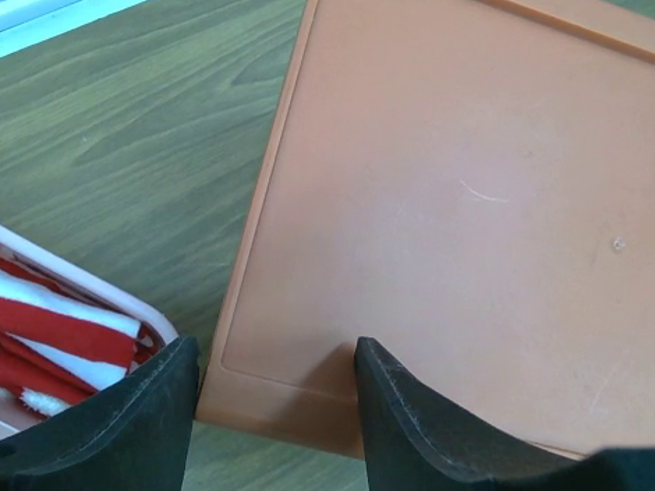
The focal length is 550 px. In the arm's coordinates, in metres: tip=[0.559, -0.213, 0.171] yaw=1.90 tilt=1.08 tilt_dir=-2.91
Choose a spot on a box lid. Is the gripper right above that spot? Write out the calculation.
Box lid: at (499, 187)
Spot straight below the gripper: (277, 350)
Gap right in the picture ~ 0.068 m
Gap up in the picture ~ 0.050 m
Picture right, in the arm's axes = (cos(yaw), sin(yaw)) = (cos(1.90), sin(1.90)) = (-0.323, 0.946)
Picture up, in the arm's axes = (-sin(yaw), cos(yaw)) = (-0.946, -0.323)
Move = gap right * picture right + gap up * picture up = 0.068 * (-0.323, 0.946) + 0.050 * (-0.946, -0.323) = (-0.069, 0.048) m
New position = tip + move = (0.559, -0.213) + (-0.069, 0.048) = (0.490, -0.165) m
Length of the move = sqrt((-0.069)**2 + 0.048**2) = 0.084 m
Lined up (within 0.02 m)? 0.084 >= 0.02, so no
